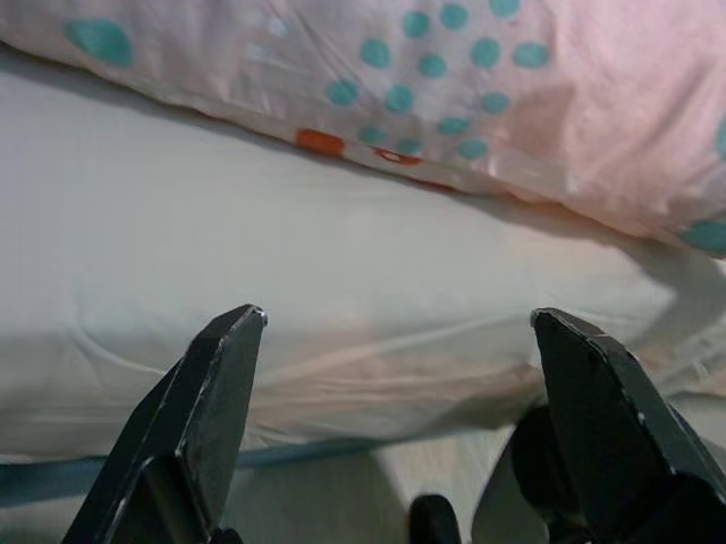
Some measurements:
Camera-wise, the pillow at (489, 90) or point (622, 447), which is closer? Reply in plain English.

Comparing the pillow at (489, 90) and point (622, 447), the smaller distance from the camera belongs to point (622, 447).

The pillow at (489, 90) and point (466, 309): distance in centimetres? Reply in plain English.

Going straight from the pillow at (489, 90) to point (466, 309) covers 12.0 cm.

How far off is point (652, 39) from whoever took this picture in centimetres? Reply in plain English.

The camera sees point (652, 39) at a depth of 24.6 cm.

